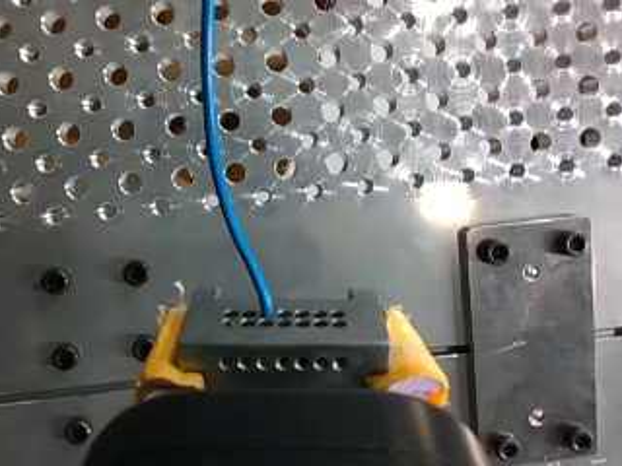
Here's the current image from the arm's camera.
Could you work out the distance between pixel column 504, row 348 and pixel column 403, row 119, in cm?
10.1 centimeters
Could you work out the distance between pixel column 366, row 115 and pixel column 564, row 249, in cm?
9.3 centimeters
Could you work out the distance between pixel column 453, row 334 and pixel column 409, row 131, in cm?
8.5 centimeters
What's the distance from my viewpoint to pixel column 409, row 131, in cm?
23.1 centimeters
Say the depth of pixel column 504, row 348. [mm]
241 millimeters
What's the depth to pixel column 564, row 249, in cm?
23.6 centimeters
